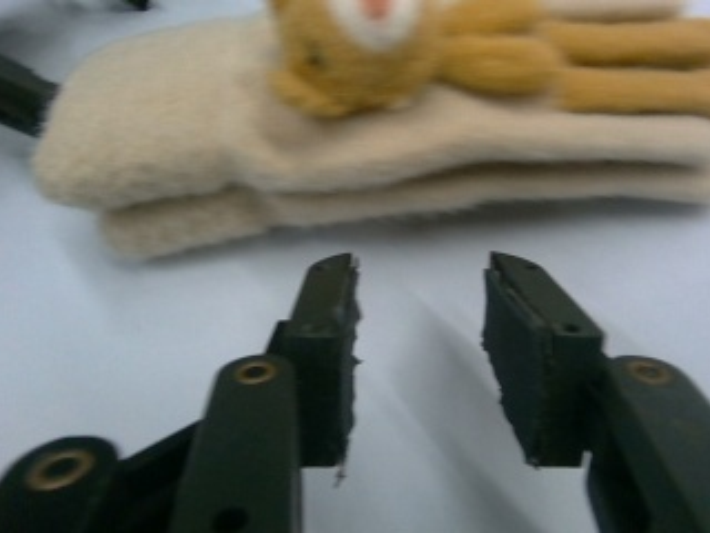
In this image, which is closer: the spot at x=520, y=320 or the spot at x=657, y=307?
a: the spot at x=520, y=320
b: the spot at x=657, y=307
a
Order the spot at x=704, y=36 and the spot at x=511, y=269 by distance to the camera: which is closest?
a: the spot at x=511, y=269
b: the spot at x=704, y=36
a
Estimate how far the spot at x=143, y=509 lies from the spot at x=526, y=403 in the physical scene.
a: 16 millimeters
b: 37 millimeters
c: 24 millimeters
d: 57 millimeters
d
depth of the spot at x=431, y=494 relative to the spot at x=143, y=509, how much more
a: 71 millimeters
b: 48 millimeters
b
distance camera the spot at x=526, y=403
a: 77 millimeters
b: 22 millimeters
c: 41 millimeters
a
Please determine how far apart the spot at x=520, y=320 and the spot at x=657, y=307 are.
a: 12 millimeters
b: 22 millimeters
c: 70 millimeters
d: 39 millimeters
c
